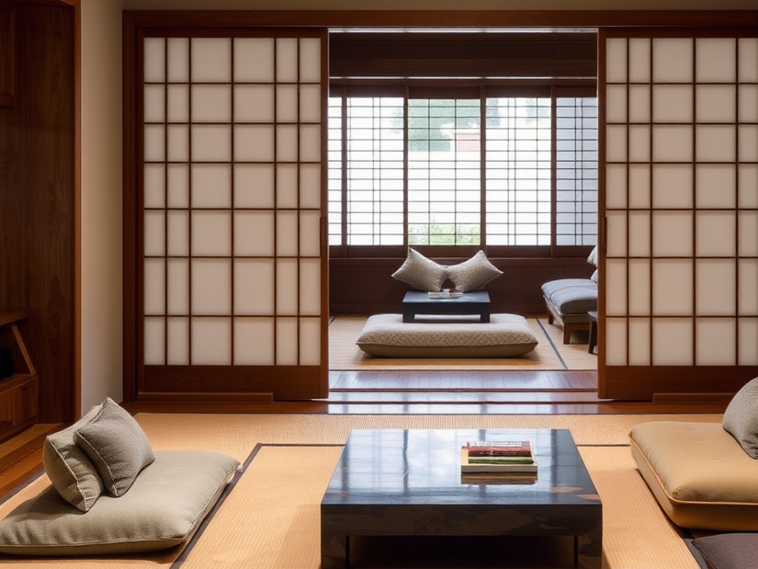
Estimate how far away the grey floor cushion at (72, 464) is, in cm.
334.6
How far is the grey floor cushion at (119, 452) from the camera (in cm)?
345.7
